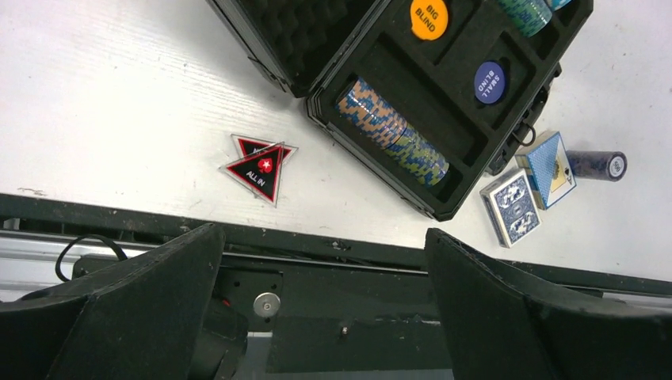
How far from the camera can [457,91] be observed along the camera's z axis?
0.367 m

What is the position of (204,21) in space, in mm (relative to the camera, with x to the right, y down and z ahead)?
(-125, -166, 328)

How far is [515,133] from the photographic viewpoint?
443mm

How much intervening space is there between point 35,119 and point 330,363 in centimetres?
40.0

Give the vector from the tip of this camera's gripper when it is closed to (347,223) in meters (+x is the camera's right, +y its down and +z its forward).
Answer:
(0.021, 0.018, 0.258)

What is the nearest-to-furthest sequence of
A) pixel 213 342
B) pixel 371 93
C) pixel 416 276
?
pixel 213 342 < pixel 371 93 < pixel 416 276

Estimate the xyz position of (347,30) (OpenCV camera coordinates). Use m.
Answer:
(0.012, -0.152, 0.317)

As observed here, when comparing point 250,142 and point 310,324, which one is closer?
point 250,142

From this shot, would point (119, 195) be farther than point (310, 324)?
No

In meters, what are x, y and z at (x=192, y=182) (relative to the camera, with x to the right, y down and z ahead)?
(-0.143, -0.012, 0.346)

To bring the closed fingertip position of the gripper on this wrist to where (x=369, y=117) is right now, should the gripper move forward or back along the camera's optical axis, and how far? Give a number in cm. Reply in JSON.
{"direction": "forward", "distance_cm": 17.7}

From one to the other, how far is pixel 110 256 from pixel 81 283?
0.975 feet

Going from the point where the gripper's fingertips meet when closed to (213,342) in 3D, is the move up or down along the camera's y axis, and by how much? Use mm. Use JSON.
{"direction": "down", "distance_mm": 87}

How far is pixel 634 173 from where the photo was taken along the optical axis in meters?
0.558

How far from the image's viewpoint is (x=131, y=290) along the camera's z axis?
0.083 meters

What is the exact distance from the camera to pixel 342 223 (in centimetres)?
40.6

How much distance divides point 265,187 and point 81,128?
17.5 centimetres

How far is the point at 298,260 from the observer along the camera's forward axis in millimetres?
400

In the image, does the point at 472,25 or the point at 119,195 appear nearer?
the point at 119,195

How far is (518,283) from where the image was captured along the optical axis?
0.083m

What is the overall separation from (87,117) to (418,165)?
31.7cm

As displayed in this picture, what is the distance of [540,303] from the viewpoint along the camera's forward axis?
0.068 meters

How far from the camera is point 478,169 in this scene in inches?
15.45

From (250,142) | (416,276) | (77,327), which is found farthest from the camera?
(416,276)

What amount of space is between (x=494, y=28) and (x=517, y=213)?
240 mm

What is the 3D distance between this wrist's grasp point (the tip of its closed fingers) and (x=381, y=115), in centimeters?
20.6

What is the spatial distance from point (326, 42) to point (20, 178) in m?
0.300
